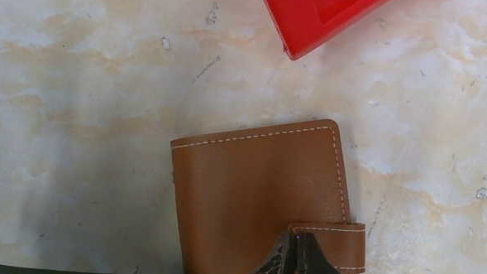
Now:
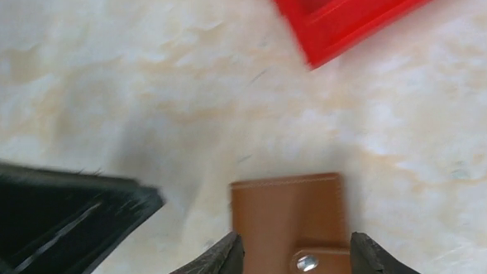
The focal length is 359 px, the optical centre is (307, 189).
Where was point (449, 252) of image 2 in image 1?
out of view
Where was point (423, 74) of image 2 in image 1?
[436, 62]
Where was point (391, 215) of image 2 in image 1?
[404, 252]
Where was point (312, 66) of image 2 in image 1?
[293, 53]
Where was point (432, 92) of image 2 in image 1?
[448, 87]
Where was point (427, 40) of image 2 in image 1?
[439, 16]
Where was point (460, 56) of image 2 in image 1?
[481, 39]
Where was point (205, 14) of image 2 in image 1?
out of view
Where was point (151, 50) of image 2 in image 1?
[30, 28]
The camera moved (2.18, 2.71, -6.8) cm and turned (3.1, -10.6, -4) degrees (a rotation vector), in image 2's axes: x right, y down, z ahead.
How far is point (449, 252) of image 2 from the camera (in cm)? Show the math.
In image 1: out of view, so can't triangulate
Depth ≈ 22.3 cm
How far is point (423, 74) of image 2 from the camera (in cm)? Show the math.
In image 1: (436, 62)
Lens distortion: small
Without the rotation = (436, 62) rotated by (-3.1, 10.6, 4) degrees = (523, 85)
Disparity in x = 523 - 423 = 100 px
Pixels from centre = 523 - 307 = 216 px
Depth = (focal length × move right - pixels from centre × move ahead) / disparity = (359 × 2.18 - 216 × (-6.8)) / 100 = (782.62 - (-1468.8)) / 100 = 2251.42 / 100 = 22.5 cm
